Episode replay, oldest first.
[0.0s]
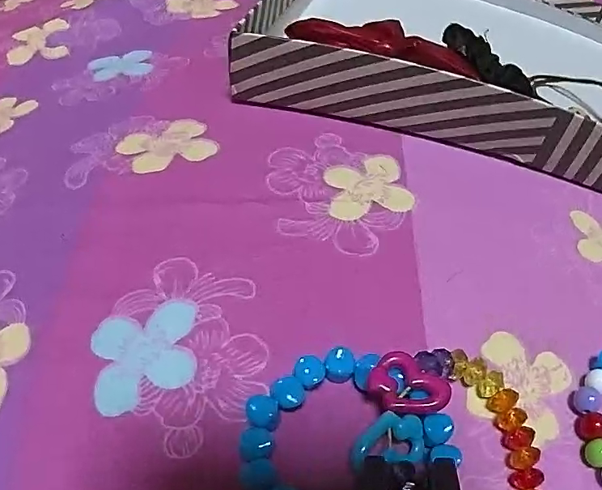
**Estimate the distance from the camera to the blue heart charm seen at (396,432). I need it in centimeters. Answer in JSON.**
{"result_cm": 12.7}

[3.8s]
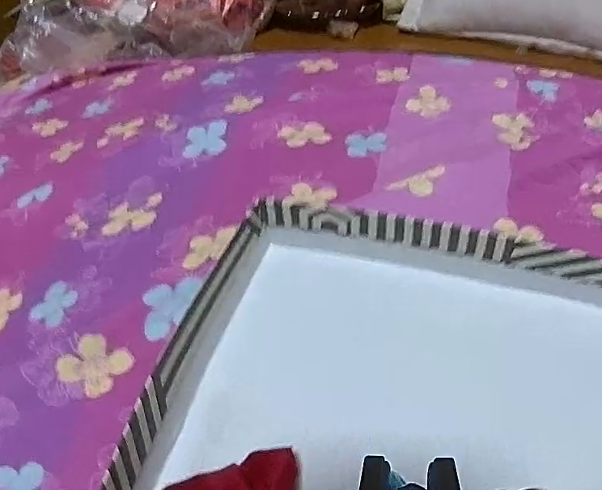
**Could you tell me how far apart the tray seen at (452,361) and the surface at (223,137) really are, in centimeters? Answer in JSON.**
{"result_cm": 28.5}

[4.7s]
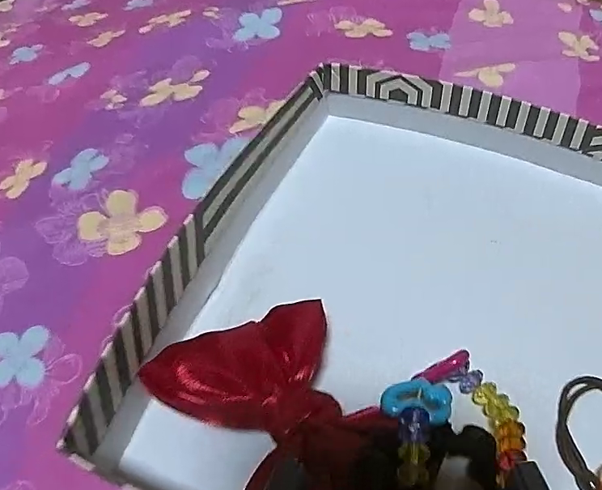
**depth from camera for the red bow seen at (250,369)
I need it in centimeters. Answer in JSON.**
{"result_cm": 16.0}

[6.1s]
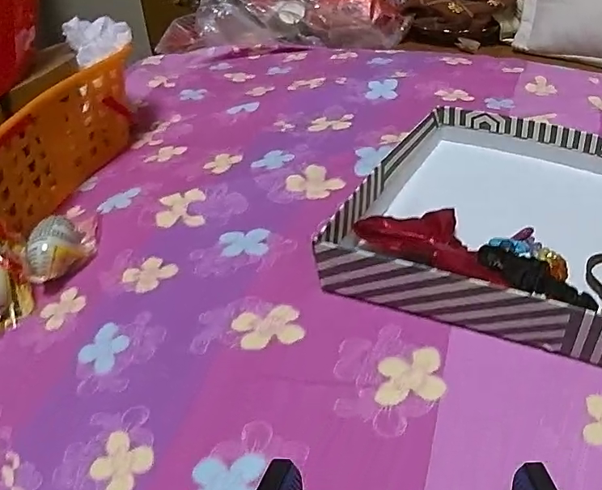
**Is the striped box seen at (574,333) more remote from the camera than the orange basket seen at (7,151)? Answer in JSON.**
{"result": false}

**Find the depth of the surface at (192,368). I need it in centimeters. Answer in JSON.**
{"result_cm": 27.0}

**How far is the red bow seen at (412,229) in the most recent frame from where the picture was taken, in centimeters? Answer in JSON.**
{"result_cm": 29.9}

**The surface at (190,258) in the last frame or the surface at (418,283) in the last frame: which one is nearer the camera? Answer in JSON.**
{"result": "surface at (418,283) in the last frame"}

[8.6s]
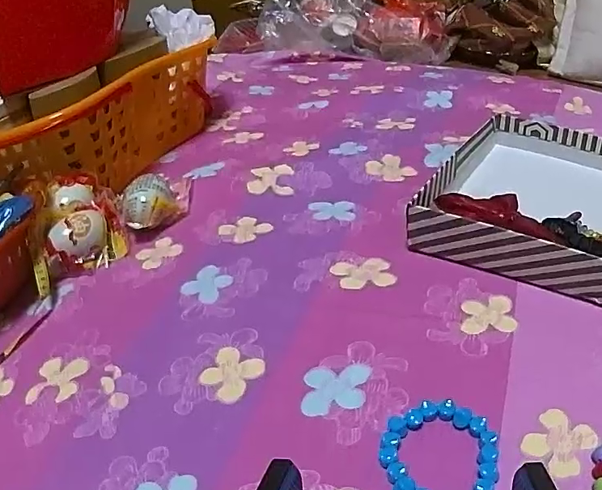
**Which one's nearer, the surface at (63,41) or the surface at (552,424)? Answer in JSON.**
{"result": "surface at (552,424)"}

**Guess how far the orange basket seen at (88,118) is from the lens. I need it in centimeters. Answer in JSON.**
{"result_cm": 43.4}

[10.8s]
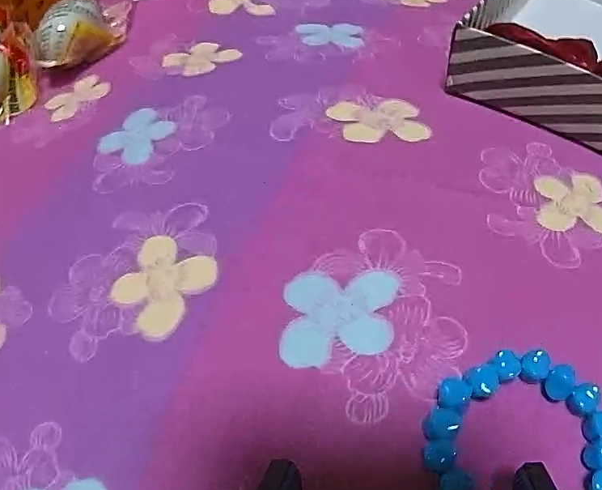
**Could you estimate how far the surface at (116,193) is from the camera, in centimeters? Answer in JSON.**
{"result_cm": 19.7}

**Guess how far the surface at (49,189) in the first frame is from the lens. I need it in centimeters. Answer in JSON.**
{"result_cm": 19.5}

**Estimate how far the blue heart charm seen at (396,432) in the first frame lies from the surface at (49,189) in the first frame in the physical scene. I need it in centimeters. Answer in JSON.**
{"result_cm": 16.9}

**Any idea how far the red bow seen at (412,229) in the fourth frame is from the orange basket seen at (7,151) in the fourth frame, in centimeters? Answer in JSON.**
{"result_cm": 36.0}

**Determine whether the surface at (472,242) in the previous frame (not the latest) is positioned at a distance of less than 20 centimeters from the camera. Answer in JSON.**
{"result": false}

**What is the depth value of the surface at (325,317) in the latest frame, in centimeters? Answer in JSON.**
{"result_cm": 15.0}

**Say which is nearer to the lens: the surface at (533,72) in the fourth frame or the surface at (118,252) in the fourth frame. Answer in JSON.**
{"result": "surface at (118,252) in the fourth frame"}

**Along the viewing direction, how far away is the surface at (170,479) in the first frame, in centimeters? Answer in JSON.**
{"result_cm": 12.2}

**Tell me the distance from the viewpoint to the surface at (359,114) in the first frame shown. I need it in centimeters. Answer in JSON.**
{"result_cm": 22.1}

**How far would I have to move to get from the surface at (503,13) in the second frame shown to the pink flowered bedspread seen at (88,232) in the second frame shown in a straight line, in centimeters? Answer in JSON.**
{"result_cm": 64.0}

